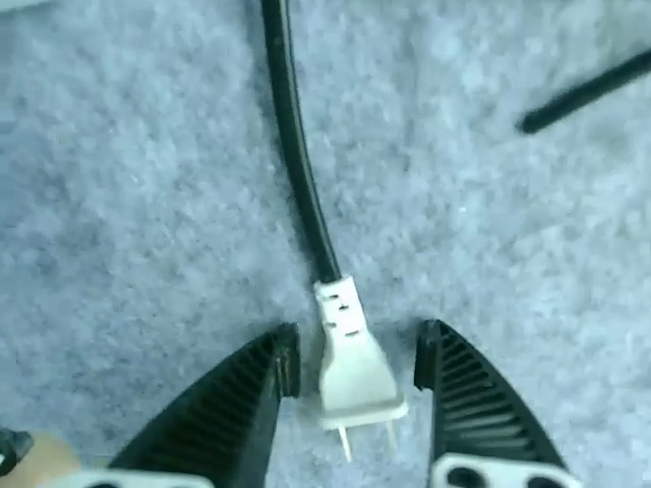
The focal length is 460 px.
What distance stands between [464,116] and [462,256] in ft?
0.109

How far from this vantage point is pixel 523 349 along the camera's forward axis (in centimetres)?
12.3

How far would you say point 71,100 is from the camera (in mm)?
93

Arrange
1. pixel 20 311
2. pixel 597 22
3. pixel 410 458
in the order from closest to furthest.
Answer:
pixel 597 22 < pixel 20 311 < pixel 410 458

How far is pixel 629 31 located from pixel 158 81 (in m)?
0.095

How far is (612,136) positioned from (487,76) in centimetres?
3.2

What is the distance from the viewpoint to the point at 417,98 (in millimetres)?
96

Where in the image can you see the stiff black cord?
(295, 153)

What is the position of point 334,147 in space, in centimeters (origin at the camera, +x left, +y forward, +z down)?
(0.1, 9.9, -2.1)

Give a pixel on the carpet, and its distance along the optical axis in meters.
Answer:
(122,203), 0.102 meters

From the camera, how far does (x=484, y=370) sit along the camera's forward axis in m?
0.099

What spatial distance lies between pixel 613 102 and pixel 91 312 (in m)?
0.129

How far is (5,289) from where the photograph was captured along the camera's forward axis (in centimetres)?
10.9

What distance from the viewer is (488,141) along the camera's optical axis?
0.329 ft

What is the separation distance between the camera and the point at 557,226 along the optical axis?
0.109 m

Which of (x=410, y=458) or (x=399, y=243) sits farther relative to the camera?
(x=410, y=458)

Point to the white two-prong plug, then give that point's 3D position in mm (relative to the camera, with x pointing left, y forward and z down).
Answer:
(351, 371), at (-4, 120, 33)

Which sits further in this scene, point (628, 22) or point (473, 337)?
point (473, 337)

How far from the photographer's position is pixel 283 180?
102 mm

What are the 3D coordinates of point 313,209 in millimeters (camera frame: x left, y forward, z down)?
(5, 102, -8)
